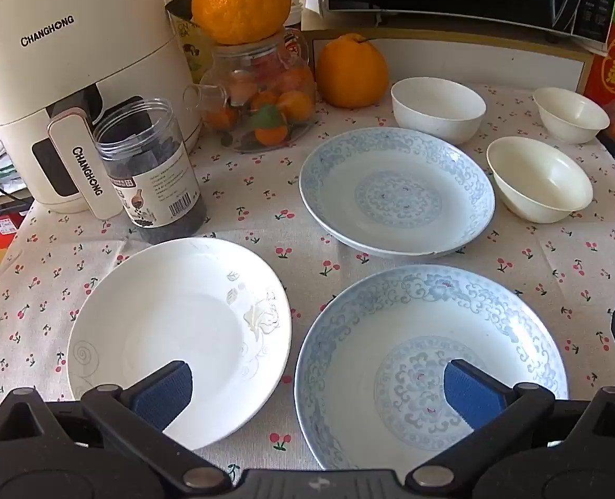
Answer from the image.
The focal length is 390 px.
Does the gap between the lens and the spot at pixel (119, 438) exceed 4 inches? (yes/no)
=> no
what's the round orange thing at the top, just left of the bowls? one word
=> Fruit
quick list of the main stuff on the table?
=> plates, bowls, jars, fruit, white appliance
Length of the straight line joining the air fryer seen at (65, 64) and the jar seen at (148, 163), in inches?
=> 5.5 inches
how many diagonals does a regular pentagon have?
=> A regular pentagon has five diagonals.
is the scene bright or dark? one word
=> Bright
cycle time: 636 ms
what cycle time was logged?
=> The logged cycle time was 636 ms.
